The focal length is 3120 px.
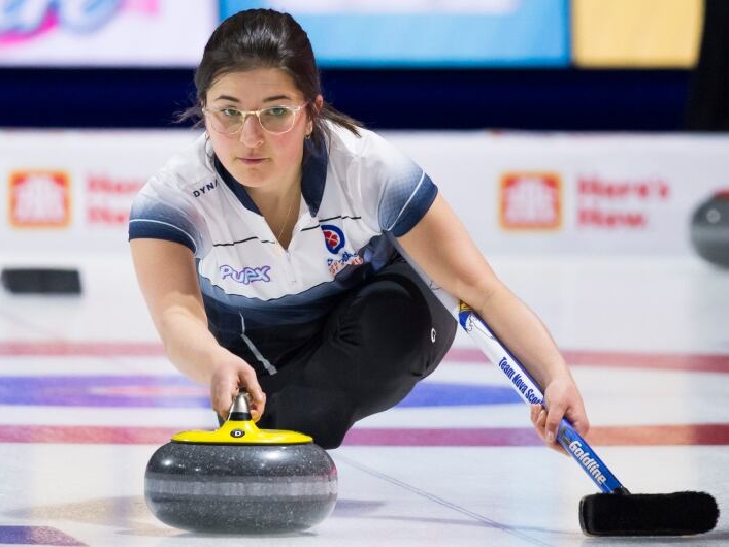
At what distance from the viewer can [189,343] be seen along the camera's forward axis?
211 inches

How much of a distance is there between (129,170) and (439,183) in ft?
6.74

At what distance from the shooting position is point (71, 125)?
26.4 meters

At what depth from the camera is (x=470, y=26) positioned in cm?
2453

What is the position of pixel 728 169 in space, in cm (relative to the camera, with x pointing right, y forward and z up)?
(241, 2069, 69)

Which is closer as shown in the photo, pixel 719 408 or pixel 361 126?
pixel 361 126

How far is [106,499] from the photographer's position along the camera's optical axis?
5805 millimetres

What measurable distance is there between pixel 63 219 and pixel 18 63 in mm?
3920

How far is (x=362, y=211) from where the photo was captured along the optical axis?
5984mm

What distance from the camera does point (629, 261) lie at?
20655mm

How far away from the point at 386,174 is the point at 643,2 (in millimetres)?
18761

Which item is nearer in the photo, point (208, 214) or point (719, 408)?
point (208, 214)

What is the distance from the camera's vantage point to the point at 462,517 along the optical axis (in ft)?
18.1

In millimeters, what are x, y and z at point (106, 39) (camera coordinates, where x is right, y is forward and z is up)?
(-1995, 24158, 1808)

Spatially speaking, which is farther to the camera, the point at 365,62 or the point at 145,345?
the point at 365,62

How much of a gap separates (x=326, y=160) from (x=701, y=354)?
563 centimetres

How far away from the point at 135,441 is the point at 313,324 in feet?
2.85

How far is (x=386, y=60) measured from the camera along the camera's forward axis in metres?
24.7

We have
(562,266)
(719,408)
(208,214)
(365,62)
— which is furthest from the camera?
(365,62)

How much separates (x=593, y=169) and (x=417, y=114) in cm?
638

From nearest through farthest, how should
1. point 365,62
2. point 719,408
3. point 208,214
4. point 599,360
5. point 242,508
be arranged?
point 242,508 → point 208,214 → point 719,408 → point 599,360 → point 365,62

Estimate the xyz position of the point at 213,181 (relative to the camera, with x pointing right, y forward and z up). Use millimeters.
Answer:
(-280, 5809, 172)

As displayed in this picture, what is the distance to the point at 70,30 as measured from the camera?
948 inches
